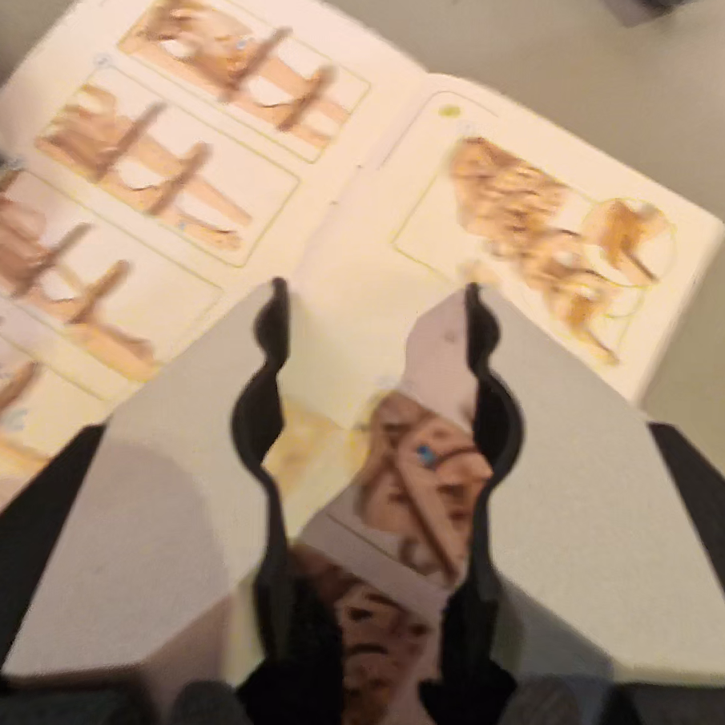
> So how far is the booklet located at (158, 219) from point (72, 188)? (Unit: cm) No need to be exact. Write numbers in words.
Two centimetres.
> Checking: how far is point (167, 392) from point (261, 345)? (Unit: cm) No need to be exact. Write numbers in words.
Two centimetres.
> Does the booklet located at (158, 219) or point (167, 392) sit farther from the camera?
The booklet located at (158, 219).
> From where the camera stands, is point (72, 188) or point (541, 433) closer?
Point (541, 433).
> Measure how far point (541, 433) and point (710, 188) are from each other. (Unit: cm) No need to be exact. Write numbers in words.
Twelve centimetres.
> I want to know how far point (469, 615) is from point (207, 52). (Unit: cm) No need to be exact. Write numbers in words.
Sixteen centimetres.
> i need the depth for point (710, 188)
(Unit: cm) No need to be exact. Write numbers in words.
Seventeen centimetres.
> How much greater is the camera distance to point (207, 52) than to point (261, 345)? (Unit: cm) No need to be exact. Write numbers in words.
Six centimetres.
